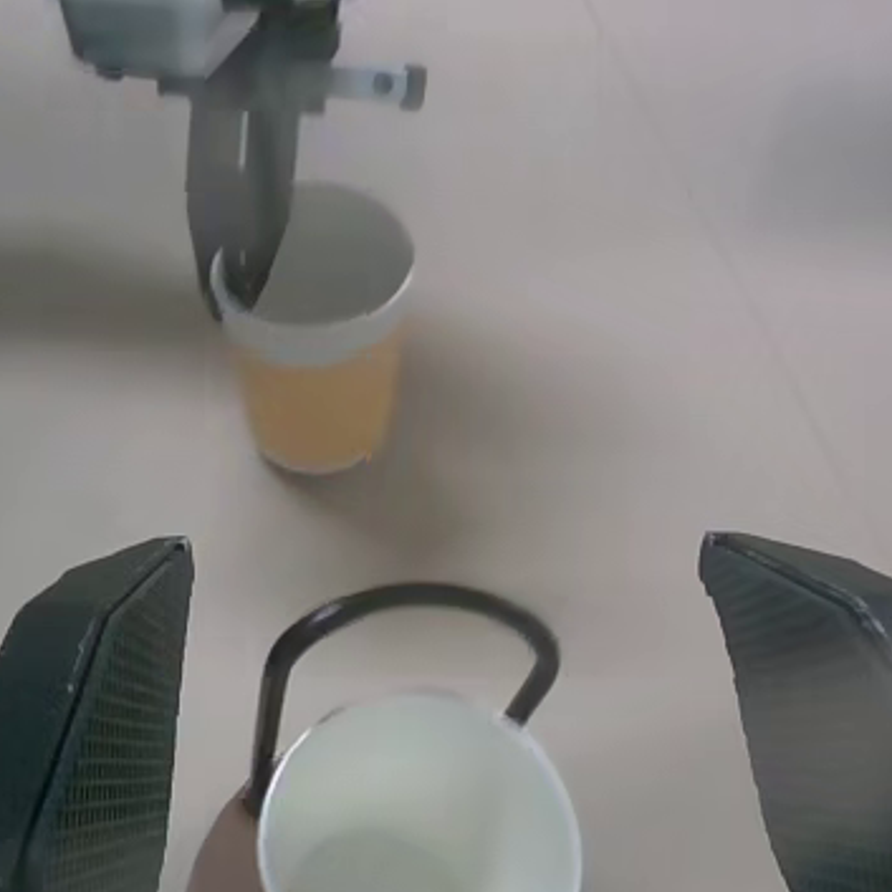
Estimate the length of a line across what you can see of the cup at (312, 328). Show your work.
Actual span ≈ 6.1 cm
Edge pixels: (222, 316), (400, 340)
Apparent span = sqrt((400 - 222)^2 + (340 - 316)^2) = 180 px
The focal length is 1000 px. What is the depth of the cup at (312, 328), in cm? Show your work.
Distance from the camera = focal length * actual span / apparent span = 1000 * 6.1 / 180 = 33.9 cm
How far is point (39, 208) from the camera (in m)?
0.461
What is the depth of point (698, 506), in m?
0.401
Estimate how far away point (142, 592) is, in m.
0.085
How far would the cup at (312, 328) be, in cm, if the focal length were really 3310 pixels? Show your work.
Distance from the camera = focal length * actual span / apparent span = 3310 * 6.1 / 180 = 112.2 cm
